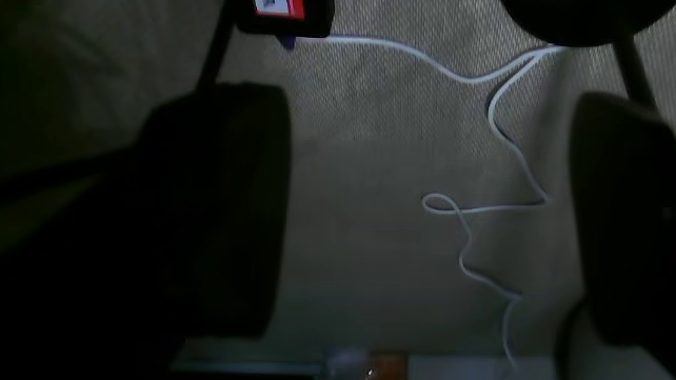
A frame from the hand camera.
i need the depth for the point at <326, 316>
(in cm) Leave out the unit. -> 141
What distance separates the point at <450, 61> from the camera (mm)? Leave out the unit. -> 750
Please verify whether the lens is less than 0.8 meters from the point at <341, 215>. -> no
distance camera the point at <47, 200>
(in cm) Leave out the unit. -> 110
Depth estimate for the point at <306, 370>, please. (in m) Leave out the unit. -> 1.73
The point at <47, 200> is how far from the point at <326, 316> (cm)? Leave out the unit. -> 64
